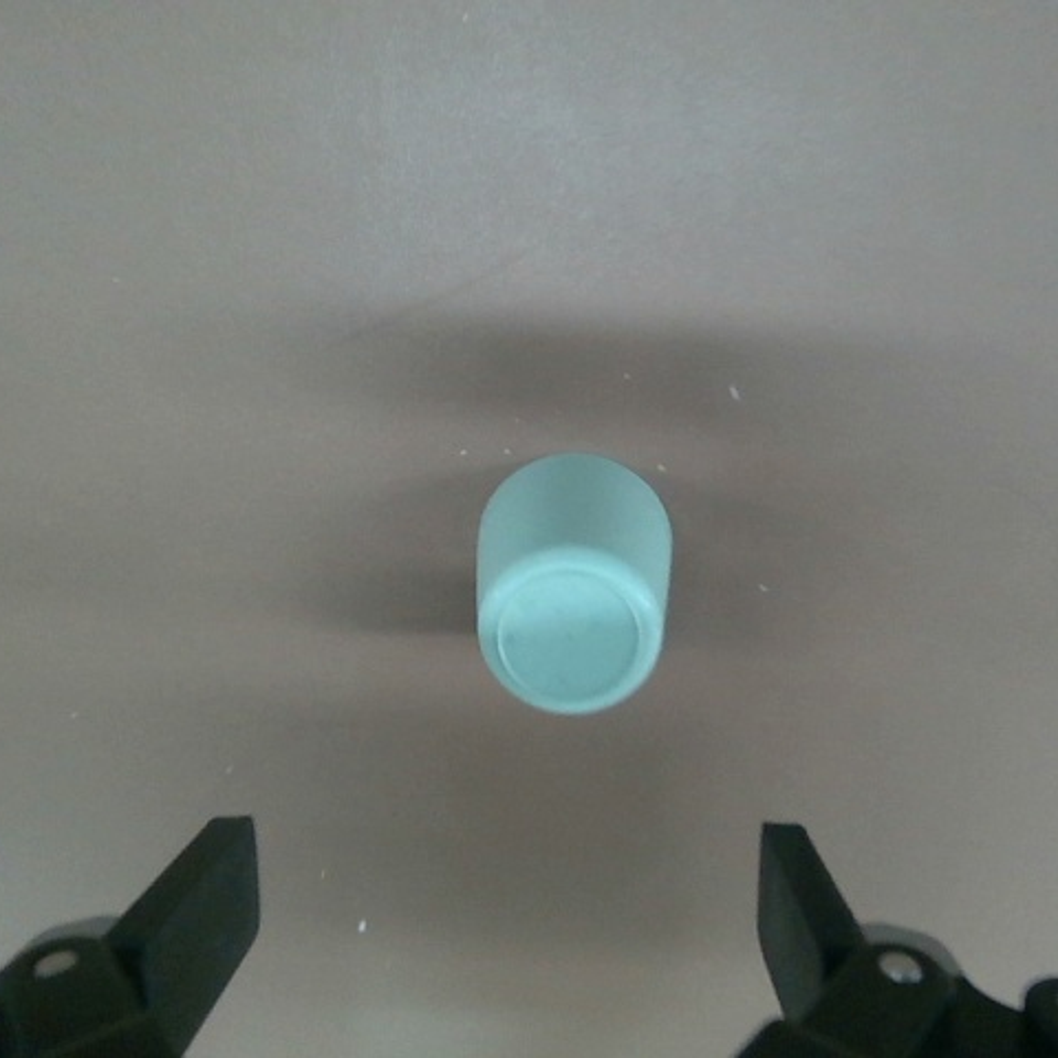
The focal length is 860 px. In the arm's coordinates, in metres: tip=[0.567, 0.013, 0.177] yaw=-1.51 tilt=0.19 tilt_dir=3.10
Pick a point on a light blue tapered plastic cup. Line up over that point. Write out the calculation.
Light blue tapered plastic cup: at (576, 530)
Where the gripper would land: (540, 633)
Error right in the picture ≈ 0.011 m
Error up in the picture ≈ 0.027 m
Picture right, in the arm's axes = (cos(yaw), sin(yaw)) = (cos(-1.51), sin(-1.51)) = (0.061, -0.998)
Picture up, in the arm's axes = (-sin(yaw), cos(yaw)) = (0.998, 0.061)
Move = error right * picture right + error up * picture up = 0.011 * (0.061, -0.998) + 0.027 * (0.998, 0.061) = (0.028, -0.009) m
New position = tip + move = (0.567, 0.013) + (0.028, -0.009) = (0.595, 0.004) m
Length of the move = sqrt(0.028^2 + (-0.009)^2) = 0.029 m
Lined up already (within 0.02 m)? 0.029 >= 0.02, so no
